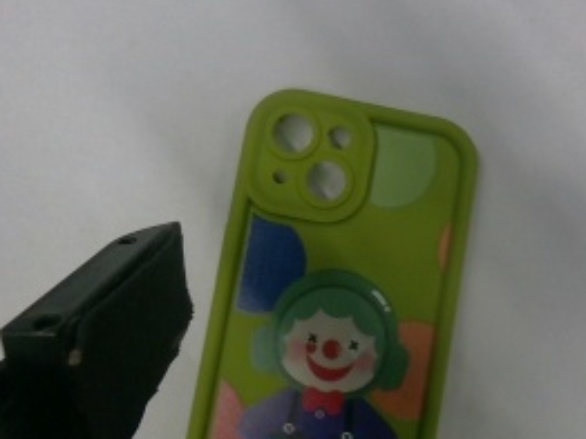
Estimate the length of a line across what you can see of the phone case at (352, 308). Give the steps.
Physical size ≈ 7.4 cm
Edges: (218, 286), (452, 325)
Size in pixels = √((452 - 218)² + (325 - 286)²) = 237 px
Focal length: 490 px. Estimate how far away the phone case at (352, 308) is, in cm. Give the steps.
Depth = focal length × physical size / size in pixels = 490 × 7.4 / 237 = 15.3 cm
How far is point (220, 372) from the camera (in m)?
0.15
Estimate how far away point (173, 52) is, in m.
0.16
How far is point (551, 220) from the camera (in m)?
0.17
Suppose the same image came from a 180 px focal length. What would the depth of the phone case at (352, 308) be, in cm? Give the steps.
Depth = focal length × physical size / size in pixels = 180 × 7.4 / 237 = 5.6 cm
